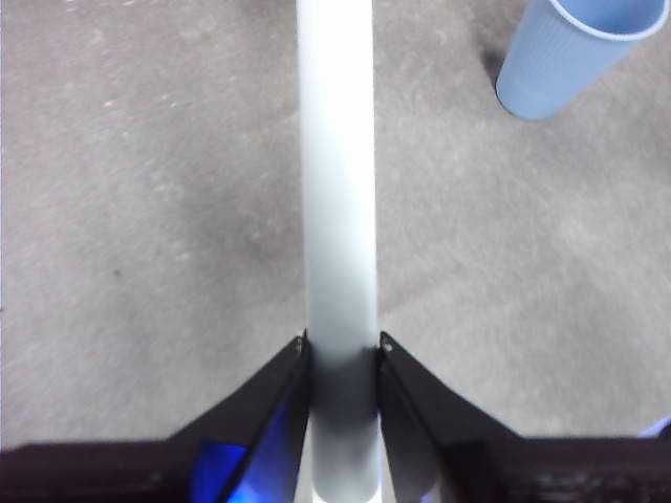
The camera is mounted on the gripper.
Assess if pixel (2, 284) is at a larger distance from the camera than pixel (358, 276).
Answer: yes
Is pixel (538, 148) located more distant from the camera compared to pixel (345, 150)?
Answer: yes
Order pixel (354, 296) and pixel (210, 160) by distance to the camera: which is closest? Tell me briefly.
Answer: Pixel (354, 296), by the look of it.
Measure the straight-line distance from pixel (358, 276) to pixel (2, 284). Tell me briefly.
Answer: About 29.9 cm.
Pixel (345, 150) is how far from pixel (210, 160)? Tell me briefly.
Answer: That's roughly 26.5 cm.
